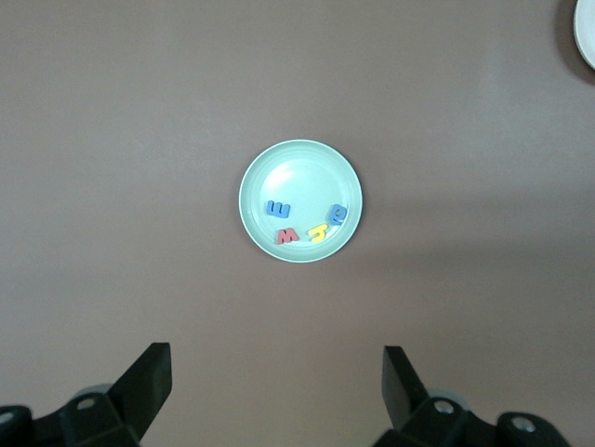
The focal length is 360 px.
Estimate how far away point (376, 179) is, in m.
0.597
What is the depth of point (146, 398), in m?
0.129
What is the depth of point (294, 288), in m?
0.631
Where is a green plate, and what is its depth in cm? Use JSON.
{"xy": [299, 158], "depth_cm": 58.9}
